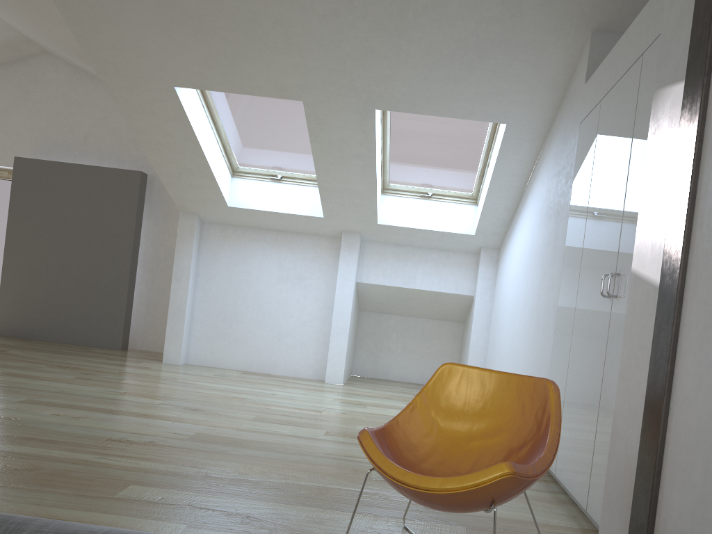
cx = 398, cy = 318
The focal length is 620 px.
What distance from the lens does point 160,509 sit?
2496 millimetres

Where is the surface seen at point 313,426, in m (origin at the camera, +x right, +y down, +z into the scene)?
(-0.61, 0.79, 4.48)

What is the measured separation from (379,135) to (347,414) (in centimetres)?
253

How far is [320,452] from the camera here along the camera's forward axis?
12.3 feet

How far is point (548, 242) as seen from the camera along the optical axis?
451 cm

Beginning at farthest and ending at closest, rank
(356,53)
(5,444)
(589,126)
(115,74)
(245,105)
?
(245,105)
(115,74)
(356,53)
(589,126)
(5,444)

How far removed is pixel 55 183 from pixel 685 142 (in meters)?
7.83

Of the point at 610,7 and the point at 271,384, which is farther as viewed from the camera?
the point at 271,384

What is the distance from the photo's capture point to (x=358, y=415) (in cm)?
514

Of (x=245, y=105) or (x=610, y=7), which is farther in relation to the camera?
(x=245, y=105)

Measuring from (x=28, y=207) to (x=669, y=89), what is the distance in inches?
310

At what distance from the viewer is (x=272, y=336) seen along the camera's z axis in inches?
280

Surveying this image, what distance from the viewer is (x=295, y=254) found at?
7.09 metres

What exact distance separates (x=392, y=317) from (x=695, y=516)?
6.42m

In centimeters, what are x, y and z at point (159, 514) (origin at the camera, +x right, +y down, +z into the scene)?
(-94, 78, 244)

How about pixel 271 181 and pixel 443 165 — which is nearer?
pixel 443 165

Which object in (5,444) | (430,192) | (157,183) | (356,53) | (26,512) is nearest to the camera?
(26,512)

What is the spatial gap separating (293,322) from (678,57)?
5549 millimetres

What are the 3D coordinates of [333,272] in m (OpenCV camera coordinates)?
(-0.75, -0.53, 7.08)

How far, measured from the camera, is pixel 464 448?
8.05 ft

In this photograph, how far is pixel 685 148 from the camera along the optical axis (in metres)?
1.87

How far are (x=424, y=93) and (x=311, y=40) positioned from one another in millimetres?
917

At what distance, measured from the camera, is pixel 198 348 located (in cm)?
713
